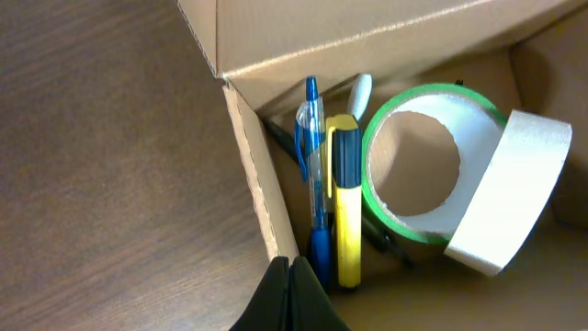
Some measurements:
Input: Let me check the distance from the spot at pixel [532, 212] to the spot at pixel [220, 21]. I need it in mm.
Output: 167 millimetres
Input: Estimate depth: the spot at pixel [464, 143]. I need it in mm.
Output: 204 millimetres
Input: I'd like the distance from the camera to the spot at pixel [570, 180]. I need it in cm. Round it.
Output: 19 centimetres
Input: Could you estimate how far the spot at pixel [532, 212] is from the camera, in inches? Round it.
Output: 5 inches
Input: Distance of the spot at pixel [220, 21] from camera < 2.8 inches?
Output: no
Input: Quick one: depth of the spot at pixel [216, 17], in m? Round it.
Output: 0.15 metres
